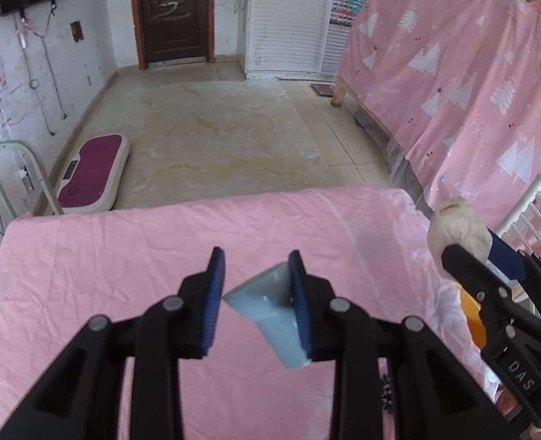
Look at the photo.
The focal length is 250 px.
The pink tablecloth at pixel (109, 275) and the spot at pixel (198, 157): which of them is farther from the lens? spot at pixel (198, 157)
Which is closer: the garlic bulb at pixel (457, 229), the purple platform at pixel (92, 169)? garlic bulb
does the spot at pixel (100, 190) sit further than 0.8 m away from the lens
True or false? True
